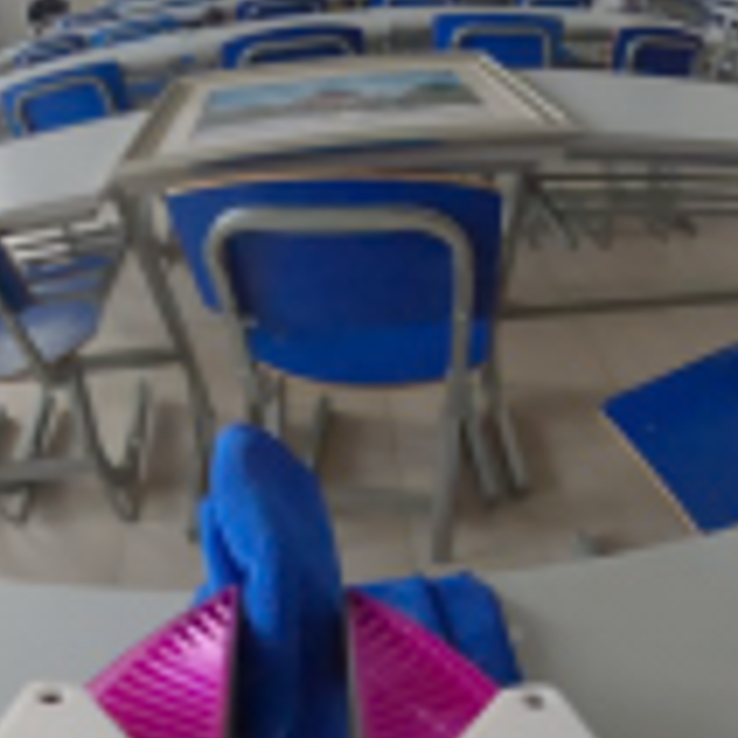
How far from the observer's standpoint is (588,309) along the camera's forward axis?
54.86 inches

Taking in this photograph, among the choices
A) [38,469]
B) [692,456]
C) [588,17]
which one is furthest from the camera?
[588,17]

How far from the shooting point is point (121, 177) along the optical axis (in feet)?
2.40

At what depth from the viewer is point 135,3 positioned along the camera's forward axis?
3.07 meters

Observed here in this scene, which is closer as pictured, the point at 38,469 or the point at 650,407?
the point at 650,407

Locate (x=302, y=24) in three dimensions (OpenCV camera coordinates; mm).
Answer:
(-160, -962, 1505)

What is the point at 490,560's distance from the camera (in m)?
1.18

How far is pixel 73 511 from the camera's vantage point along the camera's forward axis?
129.4cm

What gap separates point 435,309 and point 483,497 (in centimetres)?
67.4

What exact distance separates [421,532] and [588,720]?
1.01 meters

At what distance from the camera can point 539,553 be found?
1186 mm

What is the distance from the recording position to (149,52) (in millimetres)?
1635

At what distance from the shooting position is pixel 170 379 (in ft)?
5.38

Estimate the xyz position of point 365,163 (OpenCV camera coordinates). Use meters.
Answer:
(0.000, -0.272, 0.779)

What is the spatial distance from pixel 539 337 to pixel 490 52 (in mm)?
830

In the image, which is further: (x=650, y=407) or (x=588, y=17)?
(x=588, y=17)

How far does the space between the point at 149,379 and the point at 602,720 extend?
1.58 m

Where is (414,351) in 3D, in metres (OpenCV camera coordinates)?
(0.068, -0.026, 0.908)

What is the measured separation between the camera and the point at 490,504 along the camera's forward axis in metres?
1.29

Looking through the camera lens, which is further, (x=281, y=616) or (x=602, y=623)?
(x=602, y=623)

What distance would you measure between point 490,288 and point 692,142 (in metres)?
0.46

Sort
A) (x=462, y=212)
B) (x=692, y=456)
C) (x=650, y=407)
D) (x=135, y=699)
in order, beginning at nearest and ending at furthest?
(x=135, y=699)
(x=462, y=212)
(x=692, y=456)
(x=650, y=407)

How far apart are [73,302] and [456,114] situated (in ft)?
2.65
